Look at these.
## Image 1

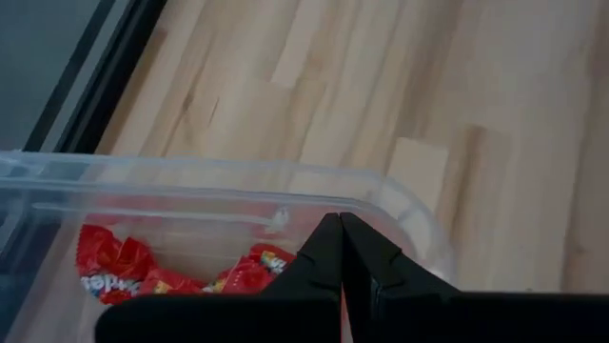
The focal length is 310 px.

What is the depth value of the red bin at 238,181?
25.2cm
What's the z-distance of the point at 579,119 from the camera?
23.9cm
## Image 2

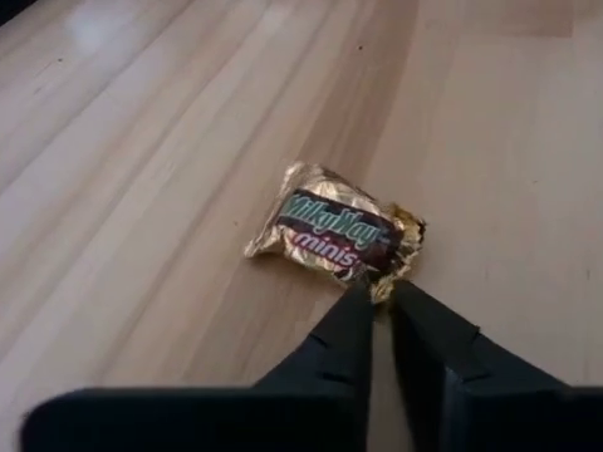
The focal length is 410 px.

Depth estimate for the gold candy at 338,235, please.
11.1cm
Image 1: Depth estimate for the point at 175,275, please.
22.1cm
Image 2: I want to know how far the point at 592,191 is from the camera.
11.3cm
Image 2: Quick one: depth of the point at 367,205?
11.4cm
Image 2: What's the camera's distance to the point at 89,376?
11.6cm
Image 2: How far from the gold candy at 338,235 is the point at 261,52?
12.6cm
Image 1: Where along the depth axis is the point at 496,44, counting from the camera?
26.1cm
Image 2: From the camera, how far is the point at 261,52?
19.9cm
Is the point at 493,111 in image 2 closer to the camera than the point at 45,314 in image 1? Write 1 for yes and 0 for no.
1
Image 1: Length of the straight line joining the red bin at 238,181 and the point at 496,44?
24.7cm
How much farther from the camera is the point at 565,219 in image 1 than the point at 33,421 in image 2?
18.5cm
